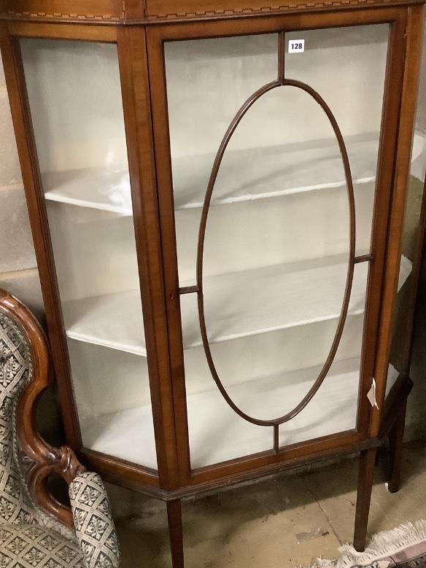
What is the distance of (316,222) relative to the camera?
4.23ft

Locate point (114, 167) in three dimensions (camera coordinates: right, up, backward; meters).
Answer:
(-0.18, 0.21, -1.13)

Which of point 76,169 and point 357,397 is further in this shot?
point 357,397

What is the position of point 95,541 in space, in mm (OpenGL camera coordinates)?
(-211, -460, -1143)

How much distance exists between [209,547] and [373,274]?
3.01ft

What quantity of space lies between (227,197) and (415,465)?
124cm

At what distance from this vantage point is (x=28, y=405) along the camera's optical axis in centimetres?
136

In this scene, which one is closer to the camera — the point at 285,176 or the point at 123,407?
the point at 285,176

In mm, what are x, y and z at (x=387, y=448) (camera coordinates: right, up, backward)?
(523, -490, -1884)

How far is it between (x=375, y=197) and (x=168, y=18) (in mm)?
524

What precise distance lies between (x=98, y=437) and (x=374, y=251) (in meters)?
0.74

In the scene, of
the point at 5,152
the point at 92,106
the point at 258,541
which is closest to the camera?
the point at 92,106

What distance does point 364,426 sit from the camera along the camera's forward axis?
1455 millimetres

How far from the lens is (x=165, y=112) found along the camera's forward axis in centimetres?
99

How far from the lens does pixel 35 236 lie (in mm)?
1199

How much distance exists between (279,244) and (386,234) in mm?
228

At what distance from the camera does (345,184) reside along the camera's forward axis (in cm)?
119

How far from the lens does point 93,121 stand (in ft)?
3.60

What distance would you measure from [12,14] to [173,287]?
1.74 feet

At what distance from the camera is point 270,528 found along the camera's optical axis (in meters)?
1.76

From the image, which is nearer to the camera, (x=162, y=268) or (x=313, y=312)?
(x=162, y=268)

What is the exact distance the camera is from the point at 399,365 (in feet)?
5.34

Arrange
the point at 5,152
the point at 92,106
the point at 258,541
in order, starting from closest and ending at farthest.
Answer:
the point at 92,106
the point at 5,152
the point at 258,541
